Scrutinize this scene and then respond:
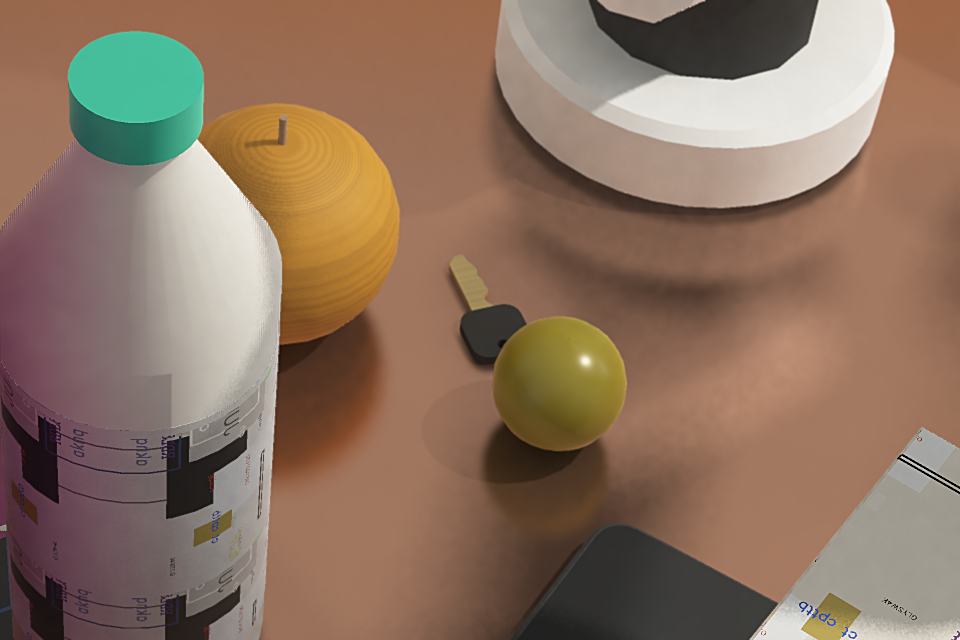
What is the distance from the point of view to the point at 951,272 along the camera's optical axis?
0.854 m

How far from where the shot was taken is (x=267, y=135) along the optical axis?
30.32 inches

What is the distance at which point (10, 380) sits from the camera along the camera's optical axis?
0.631m

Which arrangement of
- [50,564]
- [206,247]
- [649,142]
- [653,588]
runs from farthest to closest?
[649,142] > [653,588] > [50,564] > [206,247]

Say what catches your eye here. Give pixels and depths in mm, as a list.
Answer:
- key (482, 315): 817 mm
- ball (559, 383): 759 mm

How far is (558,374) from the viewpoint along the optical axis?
0.760m

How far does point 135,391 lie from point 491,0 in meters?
0.347

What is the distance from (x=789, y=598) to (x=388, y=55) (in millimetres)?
422

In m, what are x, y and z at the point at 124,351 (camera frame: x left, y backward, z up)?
(0.082, -0.606, -0.007)

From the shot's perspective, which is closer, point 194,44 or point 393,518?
point 393,518

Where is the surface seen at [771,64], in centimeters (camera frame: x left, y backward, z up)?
(-9.5, -85.7, 8.3)

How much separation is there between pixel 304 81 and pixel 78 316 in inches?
11.61

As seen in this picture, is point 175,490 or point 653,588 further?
point 653,588

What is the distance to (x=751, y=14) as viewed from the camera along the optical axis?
2.738ft

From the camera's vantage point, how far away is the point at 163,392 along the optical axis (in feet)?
2.015

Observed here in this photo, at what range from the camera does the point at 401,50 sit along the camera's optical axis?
90.1 cm

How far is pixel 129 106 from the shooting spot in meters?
0.579

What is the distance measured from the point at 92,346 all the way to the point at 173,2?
323 millimetres
